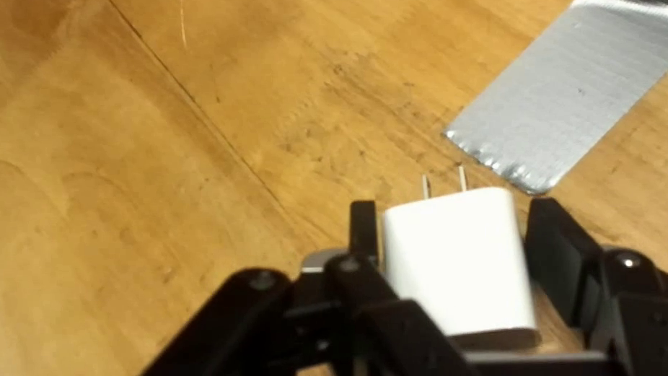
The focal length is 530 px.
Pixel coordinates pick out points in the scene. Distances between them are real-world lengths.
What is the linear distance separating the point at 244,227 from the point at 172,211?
4.4 cm

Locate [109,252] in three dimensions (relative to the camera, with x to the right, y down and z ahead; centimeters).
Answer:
(-10.6, 3.1, 26.0)

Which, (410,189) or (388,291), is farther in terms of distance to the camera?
(410,189)

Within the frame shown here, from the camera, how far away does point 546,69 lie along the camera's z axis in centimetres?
20.3

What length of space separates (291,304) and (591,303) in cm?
7.8

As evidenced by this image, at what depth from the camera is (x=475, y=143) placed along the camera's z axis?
7.92 inches

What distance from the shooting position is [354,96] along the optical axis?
0.785ft

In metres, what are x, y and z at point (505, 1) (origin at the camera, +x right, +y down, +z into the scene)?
(0.074, -0.080, 0.227)

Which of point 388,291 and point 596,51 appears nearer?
point 388,291

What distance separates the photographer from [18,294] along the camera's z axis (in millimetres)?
272

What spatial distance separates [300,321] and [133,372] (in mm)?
138

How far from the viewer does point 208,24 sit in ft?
1.027

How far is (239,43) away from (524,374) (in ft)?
0.810

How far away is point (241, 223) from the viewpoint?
0.766ft

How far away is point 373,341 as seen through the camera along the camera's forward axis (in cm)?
9.0

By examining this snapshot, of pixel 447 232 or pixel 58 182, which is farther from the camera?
pixel 58 182

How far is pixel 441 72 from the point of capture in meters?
0.225

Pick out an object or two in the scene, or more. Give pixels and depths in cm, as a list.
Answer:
- charging block [456,262]: 15.4 cm
